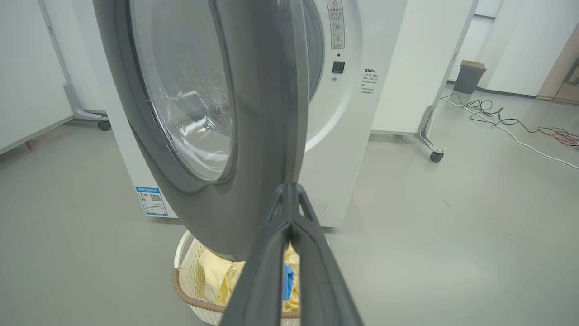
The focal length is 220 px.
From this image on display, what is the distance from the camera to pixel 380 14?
376mm

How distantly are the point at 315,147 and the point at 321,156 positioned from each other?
29 millimetres

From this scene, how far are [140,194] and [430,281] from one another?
0.80 meters

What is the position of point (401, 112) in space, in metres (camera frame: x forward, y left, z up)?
(1.169, -0.599, 0.241)

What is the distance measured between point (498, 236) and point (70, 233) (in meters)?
1.32

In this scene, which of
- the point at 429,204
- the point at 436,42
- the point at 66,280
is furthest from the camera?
the point at 436,42

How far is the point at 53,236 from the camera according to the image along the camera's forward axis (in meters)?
0.59

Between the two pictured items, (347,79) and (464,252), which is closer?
(347,79)

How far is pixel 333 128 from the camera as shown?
490 mm

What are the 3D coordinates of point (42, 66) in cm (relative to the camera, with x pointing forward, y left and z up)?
(91.0, 107.7, 40.3)

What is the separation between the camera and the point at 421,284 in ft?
1.84

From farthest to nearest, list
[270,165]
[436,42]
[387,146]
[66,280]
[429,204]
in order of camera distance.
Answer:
[387,146] → [436,42] → [429,204] → [66,280] → [270,165]

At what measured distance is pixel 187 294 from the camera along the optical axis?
1.339ft

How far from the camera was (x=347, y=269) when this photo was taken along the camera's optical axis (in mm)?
583

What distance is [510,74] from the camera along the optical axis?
2767mm

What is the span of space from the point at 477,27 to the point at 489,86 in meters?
0.78

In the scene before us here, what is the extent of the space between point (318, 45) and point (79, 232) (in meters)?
0.80

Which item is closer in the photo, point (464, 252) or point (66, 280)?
point (66, 280)

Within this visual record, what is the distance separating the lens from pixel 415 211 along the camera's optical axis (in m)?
0.80

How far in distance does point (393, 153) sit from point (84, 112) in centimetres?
162.7

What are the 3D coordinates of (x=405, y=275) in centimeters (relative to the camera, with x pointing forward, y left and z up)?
(57.6, -30.8, -31.0)

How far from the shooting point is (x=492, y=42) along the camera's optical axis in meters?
2.76

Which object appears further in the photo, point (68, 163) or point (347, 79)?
point (68, 163)
